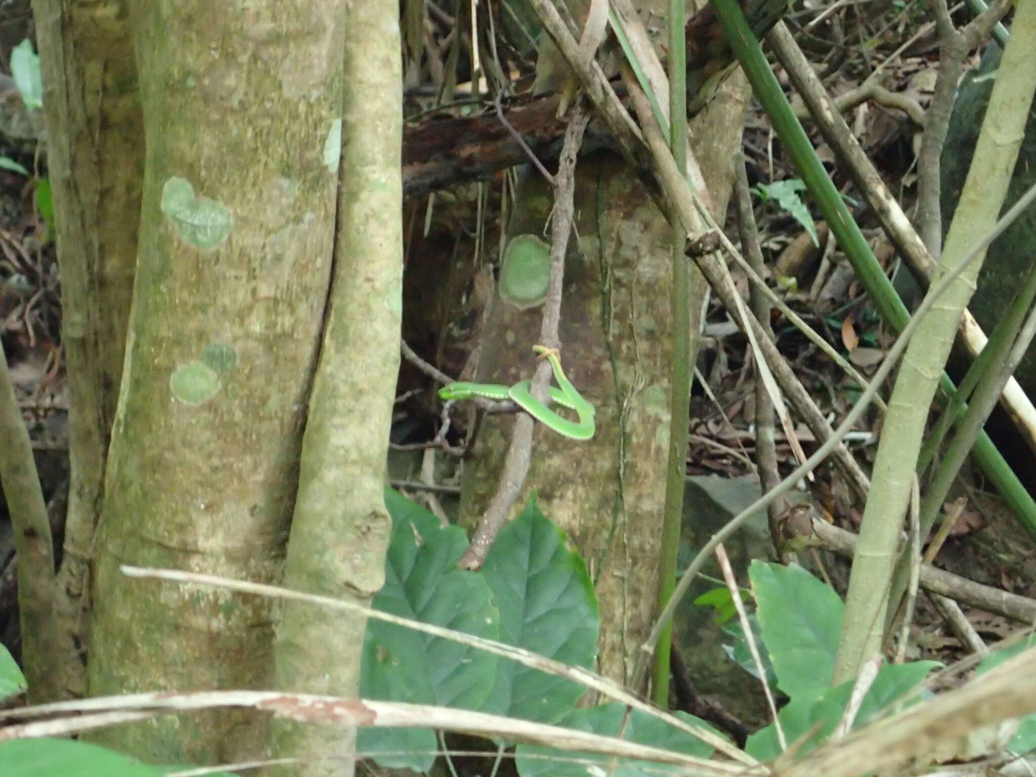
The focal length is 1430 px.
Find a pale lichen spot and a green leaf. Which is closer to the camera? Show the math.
Pale lichen spot: pixel (525, 271), depth: about 155.2 cm
Green leaf: pixel (418, 651), depth: about 120.3 cm
Depths: 120.3 < 155.2
Closer: green leaf
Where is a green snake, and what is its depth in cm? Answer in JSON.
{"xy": [532, 403], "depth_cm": 130.5}
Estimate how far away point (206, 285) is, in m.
1.124
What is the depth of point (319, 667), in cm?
112.4
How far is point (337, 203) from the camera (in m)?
1.184
